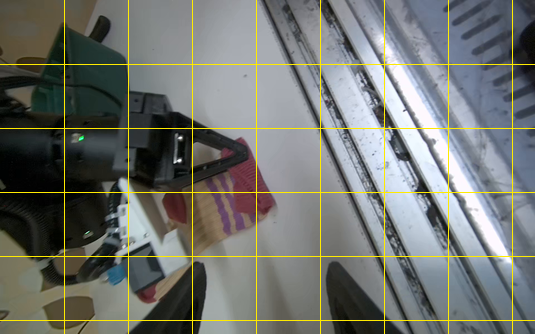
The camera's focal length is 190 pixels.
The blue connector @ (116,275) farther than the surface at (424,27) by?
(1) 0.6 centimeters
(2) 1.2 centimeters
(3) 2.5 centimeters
3
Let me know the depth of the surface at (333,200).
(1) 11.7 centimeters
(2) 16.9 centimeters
2
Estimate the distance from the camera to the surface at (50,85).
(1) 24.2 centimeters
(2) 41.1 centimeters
2
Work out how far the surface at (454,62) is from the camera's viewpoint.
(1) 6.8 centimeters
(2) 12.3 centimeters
2
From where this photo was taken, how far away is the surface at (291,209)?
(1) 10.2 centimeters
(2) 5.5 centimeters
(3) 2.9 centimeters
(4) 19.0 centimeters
4
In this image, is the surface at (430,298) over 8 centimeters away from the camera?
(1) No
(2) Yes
2
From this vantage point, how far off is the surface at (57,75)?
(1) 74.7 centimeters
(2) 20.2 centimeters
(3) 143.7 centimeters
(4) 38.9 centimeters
4
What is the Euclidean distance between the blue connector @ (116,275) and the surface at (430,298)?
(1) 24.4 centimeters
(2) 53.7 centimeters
1
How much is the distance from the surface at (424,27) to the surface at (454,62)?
3.1 centimeters
